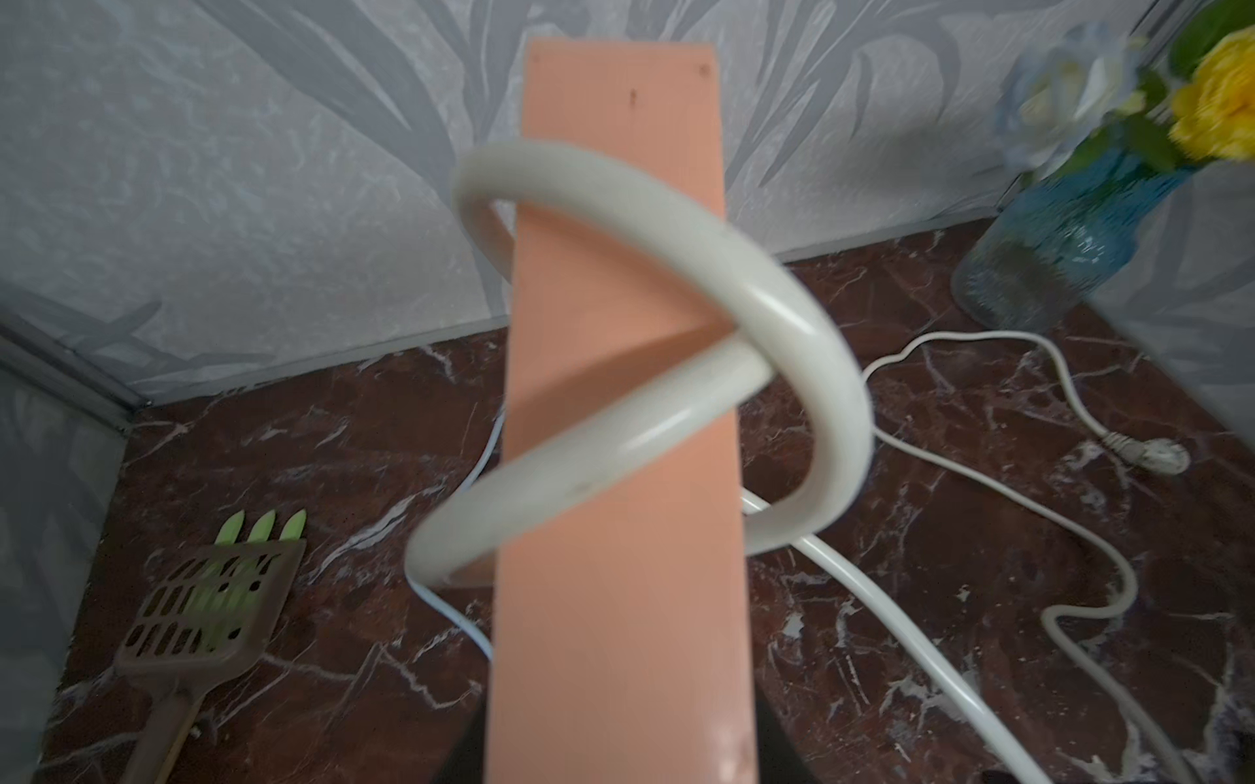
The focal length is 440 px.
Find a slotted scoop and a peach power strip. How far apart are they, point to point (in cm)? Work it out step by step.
Slotted scoop: at (202, 627), depth ≈ 31.1 cm
Peach power strip: at (621, 619), depth ≈ 5.3 cm
Gap across the image ≈ 32.8 cm
Depth gap = 31.1 − 5.3 = 25.8 cm
Straight-line distance = √(gap across the image² + depth gap²) = √(32.8² + 25.8²) = 41.7 cm
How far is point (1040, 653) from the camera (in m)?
0.364
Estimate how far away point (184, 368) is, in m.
0.460
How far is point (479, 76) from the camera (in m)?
0.354
